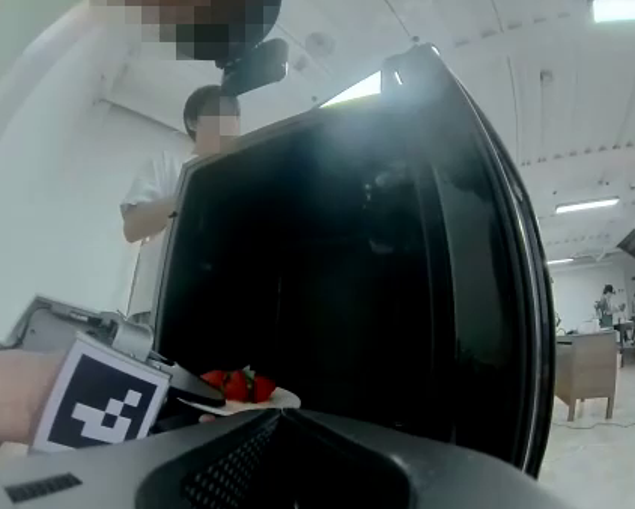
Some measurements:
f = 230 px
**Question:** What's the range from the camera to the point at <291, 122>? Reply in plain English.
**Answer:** The point at <291, 122> is at a depth of 28.7 cm.

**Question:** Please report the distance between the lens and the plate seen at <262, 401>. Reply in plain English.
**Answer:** The camera depth at the plate seen at <262, 401> is 23.0 cm.

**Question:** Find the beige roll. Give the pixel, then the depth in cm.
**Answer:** I can't find the beige roll in this picture.

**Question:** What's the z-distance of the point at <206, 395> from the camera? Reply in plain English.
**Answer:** In this image, the depth of the point at <206, 395> is roughly 17.9 cm.

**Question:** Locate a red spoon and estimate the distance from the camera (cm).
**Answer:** The camera can't see the red spoon from here.

